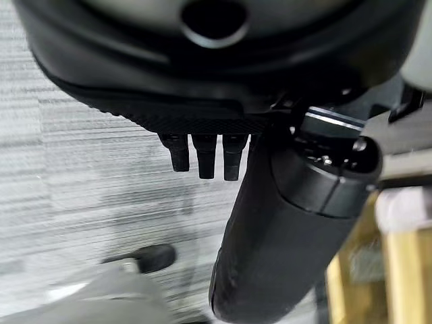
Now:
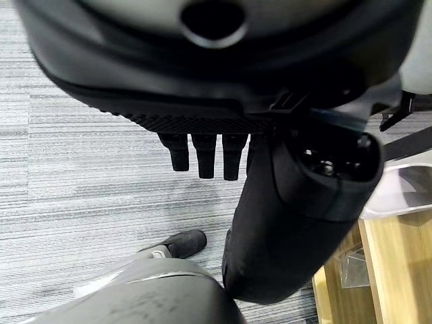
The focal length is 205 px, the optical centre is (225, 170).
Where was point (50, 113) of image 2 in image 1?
[64, 119]
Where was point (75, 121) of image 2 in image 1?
[92, 128]
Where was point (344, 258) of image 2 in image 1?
[356, 253]
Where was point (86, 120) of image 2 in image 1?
[103, 126]
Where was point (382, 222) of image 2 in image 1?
[405, 236]
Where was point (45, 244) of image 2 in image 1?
[75, 254]
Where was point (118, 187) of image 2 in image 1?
[143, 194]
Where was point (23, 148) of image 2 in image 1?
[40, 159]
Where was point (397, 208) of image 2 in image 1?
[419, 225]
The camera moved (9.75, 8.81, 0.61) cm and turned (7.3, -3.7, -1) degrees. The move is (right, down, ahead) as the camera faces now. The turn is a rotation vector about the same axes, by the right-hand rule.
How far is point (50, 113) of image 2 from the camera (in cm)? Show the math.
In image 1: (64, 119)
Lens distortion: small
Corrected for the turn = (64, 119) rotated by (-7.3, 3.7, 1) degrees = (88, 145)
Shift in x = 88 - 50 = 38 px
Pixels from centre = 88 - 225 = -137 px
Depth = (focal length * move right - pixels from centre * move ahead) / shift = (205 * 9.75 - (-137) * 0.61) / 38 = (1998.75 - (-83.57)) / 38 = 2082.32 / 38 = 54.8 cm
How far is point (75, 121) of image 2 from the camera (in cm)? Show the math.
In image 1: (92, 128)
Lens distortion: small
Corrected for the turn = (92, 128) rotated by (-7.3, 3.7, 1) degrees = (113, 154)
Shift in x = 113 - 75 = 38 px
Pixels from centre = 113 - 225 = -112 px
Depth = (focal length * move right - pixels from centre * move ahead) / shift = (205 * 9.75 - (-112) * 0.61) / 38 = (1998.75 - (-68.32)) / 38 = 2067.07 / 38 = 54.4 cm
